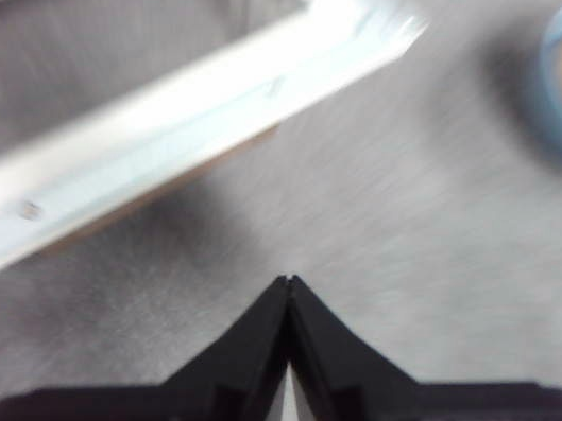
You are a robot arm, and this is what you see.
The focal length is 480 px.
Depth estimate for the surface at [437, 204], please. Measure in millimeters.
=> ~284 millimeters
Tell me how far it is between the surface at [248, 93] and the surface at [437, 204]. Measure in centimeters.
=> ~13.1 centimeters
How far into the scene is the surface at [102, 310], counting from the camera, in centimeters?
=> ~24.1 centimeters
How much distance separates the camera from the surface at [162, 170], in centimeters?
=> ~21.6 centimeters
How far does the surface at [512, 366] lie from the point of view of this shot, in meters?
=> ~0.264 meters
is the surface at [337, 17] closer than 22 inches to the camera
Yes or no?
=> yes
